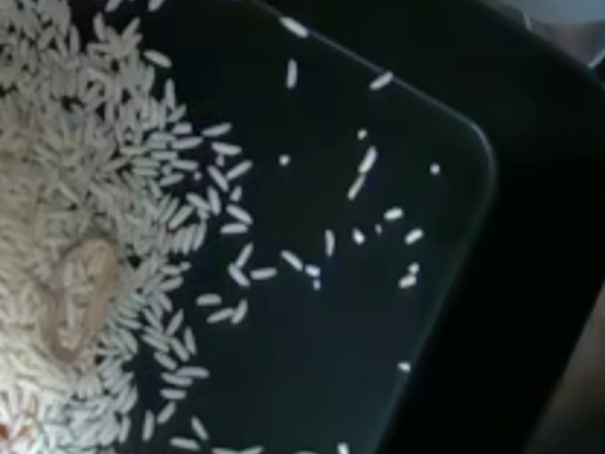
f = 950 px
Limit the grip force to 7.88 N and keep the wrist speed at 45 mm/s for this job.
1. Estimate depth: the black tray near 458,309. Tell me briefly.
Estimated at 23.5 centimeters.
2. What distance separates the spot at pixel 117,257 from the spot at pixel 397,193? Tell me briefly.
Straight line: 6.9 centimeters.
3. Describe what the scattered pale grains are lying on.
The pale grains are lying on a black tray with a rounded corner.
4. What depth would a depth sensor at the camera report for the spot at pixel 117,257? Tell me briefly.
The spot at pixel 117,257 sits about 20.8 centimeters away.
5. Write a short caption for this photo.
A pile of rice-like grains spills across a dark tray, with a few strays near its corner.
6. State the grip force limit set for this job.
7.88 N
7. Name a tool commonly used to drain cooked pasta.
A colander
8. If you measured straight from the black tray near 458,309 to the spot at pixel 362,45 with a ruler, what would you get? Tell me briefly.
roughly 6.8 centimeters
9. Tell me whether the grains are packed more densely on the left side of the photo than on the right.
Yes, the grains are packed more densely on the left.
